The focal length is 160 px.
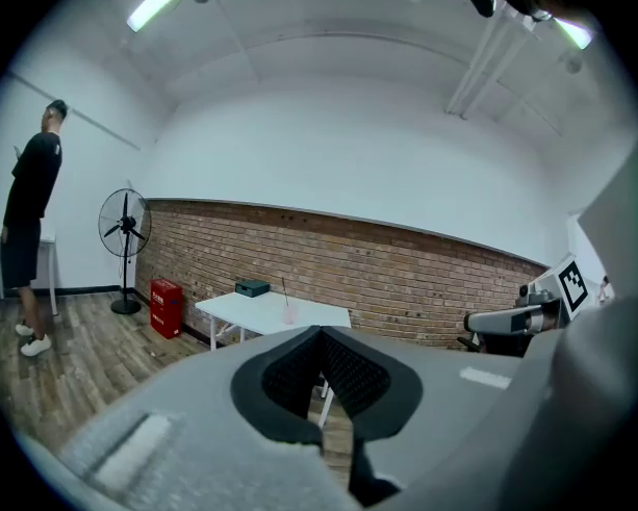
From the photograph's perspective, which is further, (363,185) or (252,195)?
(252,195)

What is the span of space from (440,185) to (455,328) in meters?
1.19

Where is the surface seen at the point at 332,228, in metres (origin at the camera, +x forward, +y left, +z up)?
(1.193, -0.104, 0.209)

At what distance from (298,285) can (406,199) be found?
1031mm

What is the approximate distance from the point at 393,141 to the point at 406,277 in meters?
1.09

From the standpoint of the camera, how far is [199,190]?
3.948ft

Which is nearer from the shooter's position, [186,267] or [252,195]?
[252,195]

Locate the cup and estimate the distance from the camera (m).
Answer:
[290,315], 0.726 m

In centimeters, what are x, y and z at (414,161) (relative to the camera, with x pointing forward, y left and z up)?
(99.7, -74.3, 72.1)

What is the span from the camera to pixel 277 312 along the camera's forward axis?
852mm

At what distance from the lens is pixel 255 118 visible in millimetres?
1164

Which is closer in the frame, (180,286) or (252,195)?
(252,195)

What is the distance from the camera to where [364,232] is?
3.816 feet

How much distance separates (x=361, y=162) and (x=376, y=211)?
395 millimetres

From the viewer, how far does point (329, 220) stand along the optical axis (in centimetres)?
119.8

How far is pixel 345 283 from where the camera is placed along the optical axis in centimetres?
116.4

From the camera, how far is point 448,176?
0.96 metres

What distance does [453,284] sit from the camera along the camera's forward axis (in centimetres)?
106.0
